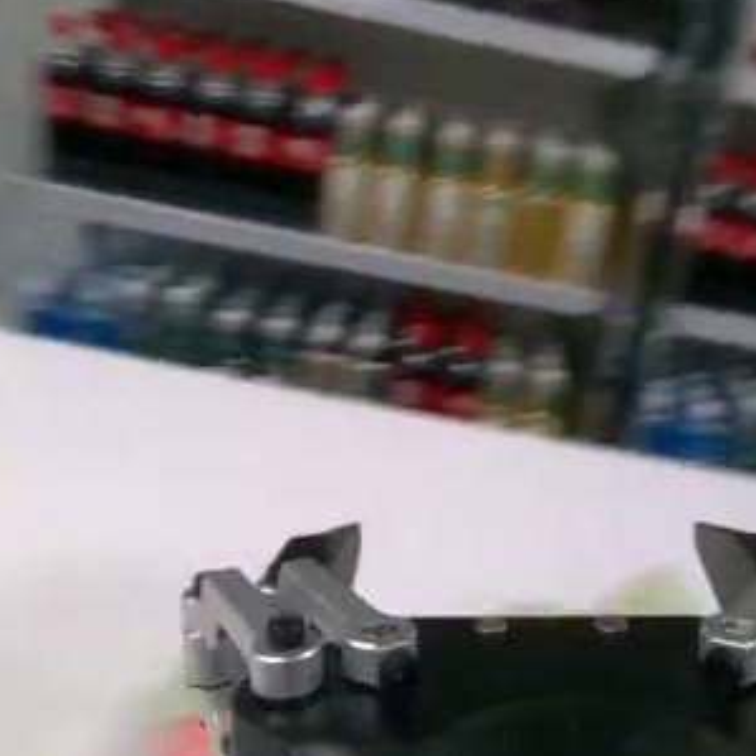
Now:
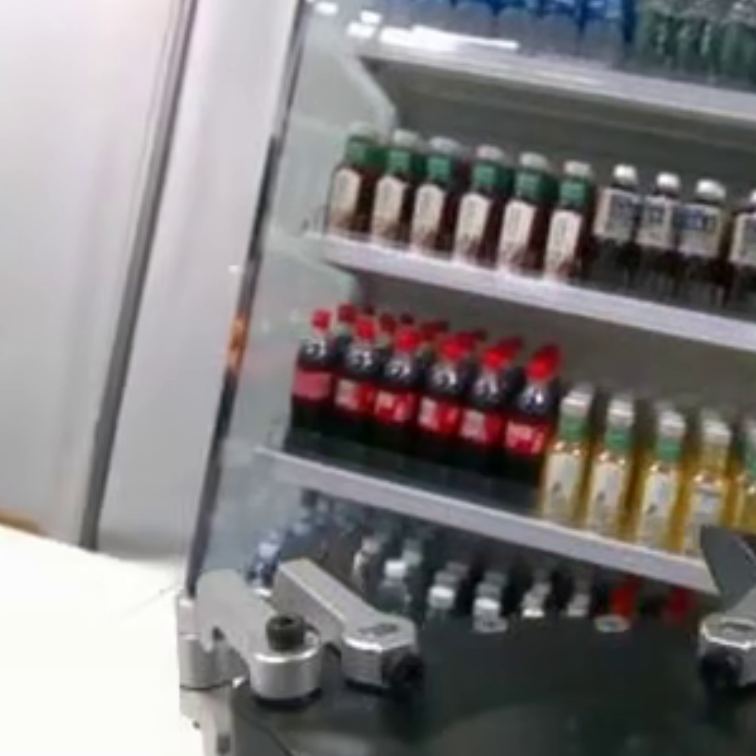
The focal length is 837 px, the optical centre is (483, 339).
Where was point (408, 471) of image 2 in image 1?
[184, 193]
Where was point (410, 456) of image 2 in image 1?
[184, 177]
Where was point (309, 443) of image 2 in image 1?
[77, 171]
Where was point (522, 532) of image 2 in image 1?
[311, 251]
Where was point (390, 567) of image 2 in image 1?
[180, 294]
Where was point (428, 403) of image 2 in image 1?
[198, 119]
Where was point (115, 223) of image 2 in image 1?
out of view
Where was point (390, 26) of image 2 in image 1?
out of view
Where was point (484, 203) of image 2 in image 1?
out of view
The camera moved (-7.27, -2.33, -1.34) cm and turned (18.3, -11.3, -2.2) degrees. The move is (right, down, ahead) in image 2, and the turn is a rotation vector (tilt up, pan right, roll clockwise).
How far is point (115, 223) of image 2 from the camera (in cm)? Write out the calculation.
Same point in image 1: out of view, so can't triangulate
Depth ≈ 212.9 cm
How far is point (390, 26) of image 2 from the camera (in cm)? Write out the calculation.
Same point in image 1: out of view, so can't triangulate
Depth ≈ 138.2 cm
